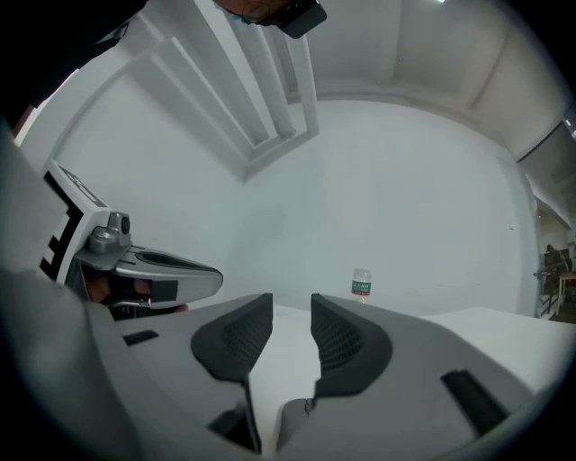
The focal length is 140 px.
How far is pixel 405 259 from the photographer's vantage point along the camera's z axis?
58.2 cm

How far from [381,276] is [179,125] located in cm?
127.9

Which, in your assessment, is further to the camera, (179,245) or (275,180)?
(275,180)

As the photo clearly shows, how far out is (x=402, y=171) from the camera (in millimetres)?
681

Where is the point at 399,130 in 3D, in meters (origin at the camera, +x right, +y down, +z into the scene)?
(0.844, -0.755, 0.745)

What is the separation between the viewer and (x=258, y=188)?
928mm

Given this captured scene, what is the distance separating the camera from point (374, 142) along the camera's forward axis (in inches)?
30.64

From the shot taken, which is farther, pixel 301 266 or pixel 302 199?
pixel 302 199

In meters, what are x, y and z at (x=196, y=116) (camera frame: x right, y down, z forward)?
(-0.521, -0.621, 0.543)

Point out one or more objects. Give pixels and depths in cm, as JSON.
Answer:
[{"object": "green label", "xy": [360, 283], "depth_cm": 25.6}]

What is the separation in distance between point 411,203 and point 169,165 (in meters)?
1.27

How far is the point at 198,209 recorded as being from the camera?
2.108ft

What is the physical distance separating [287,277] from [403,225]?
0.71 meters

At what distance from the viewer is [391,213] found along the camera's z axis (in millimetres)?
654

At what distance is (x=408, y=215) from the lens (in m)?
0.62

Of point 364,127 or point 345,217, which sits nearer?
point 345,217

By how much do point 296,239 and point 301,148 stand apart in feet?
2.24

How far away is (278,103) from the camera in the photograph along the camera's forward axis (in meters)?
0.72
